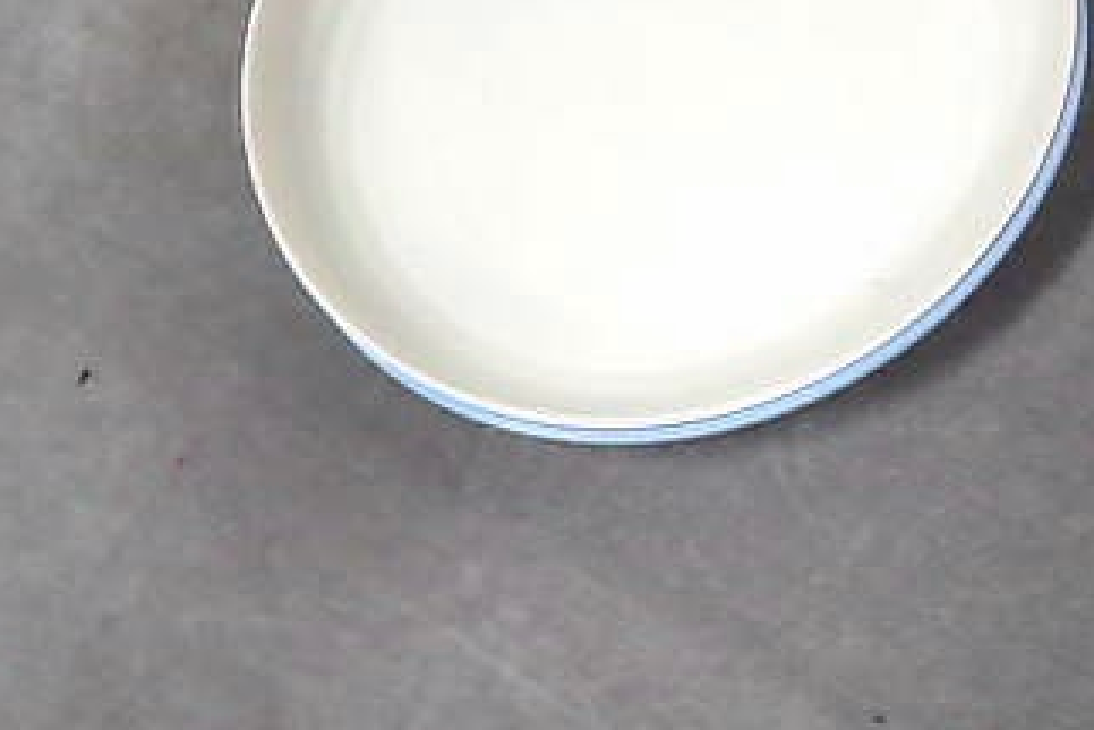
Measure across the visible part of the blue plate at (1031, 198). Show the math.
Actual size ≈ 20.5 cm
Edges: (239, 100), (1082, 100)
Apparent size = 1082 − 239 = 843 px
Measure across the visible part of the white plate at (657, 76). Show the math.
Actual size ≈ 20.4 cm
Edges: (239, 98), (1078, 98)
Apparent size = 1078 − 239 = 839 px
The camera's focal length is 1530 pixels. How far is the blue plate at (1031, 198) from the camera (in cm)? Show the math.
Depth = focal length × actual size ÷ apparent size = 1530 × 20.5 ÷ 843 = 37.2 cm
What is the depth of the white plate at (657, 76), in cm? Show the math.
Depth = focal length × actual size ÷ apparent size = 1530 × 20.4 ÷ 839 = 37.2 cm
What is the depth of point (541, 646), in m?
0.36
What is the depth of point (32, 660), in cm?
40.4
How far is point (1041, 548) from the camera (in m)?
0.34
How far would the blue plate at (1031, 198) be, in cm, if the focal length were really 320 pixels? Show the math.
Depth = focal length × actual size ÷ apparent size = 320 × 20.5 ÷ 843 = 7.8 cm
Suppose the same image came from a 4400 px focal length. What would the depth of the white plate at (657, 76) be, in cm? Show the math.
Depth = focal length × actual size ÷ apparent size = 4400 × 20.4 ÷ 839 = 107.0 cm
